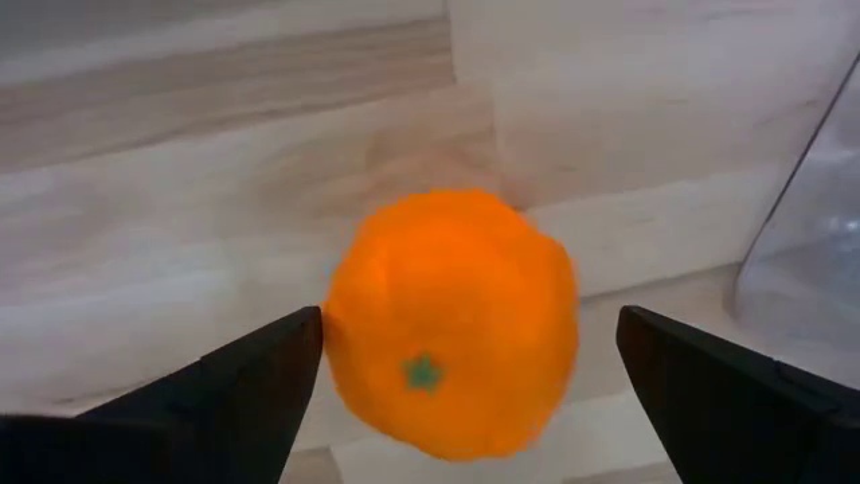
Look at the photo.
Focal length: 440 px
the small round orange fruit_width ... 6.5 cm.
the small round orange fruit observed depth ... 10.3 cm.
